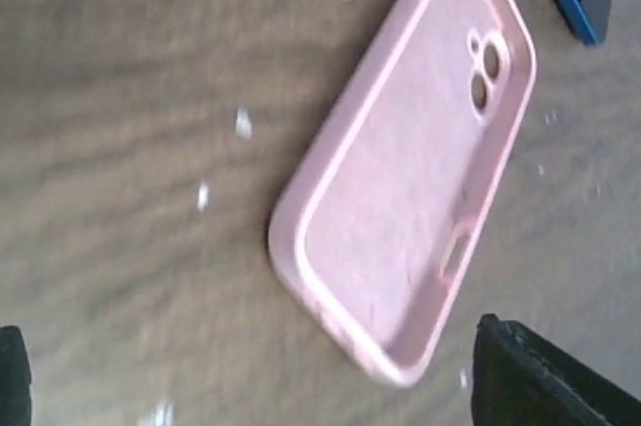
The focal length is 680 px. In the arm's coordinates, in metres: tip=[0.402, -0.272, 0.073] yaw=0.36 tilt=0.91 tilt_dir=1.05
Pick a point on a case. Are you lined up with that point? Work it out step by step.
Case: at (413, 154)
Spot straight below the gripper: (43, 309)
Offset right in the picture ~ 0.129 m
Offset up in the picture ~ 0.034 m
Picture right, in the arm's axes = (cos(yaw), sin(yaw)) = (cos(0.36), sin(0.36)) = (0.936, 0.352)
Picture up, in the arm's axes = (-sin(yaw), cos(yaw)) = (-0.352, 0.936)
Move = offset right * picture right + offset up * picture up = 0.129 * (0.936, 0.352) + 0.034 * (-0.352, 0.936) = (0.109, 0.077) m
Goal = tip + move = (0.402, -0.272) + (0.109, 0.077) = (0.511, -0.195) m
Length of the move = sqrt(0.109**2 + 0.077**2) = 0.133 m
Lined up (within 0.02 m)? 0.133 >= 0.02, so no
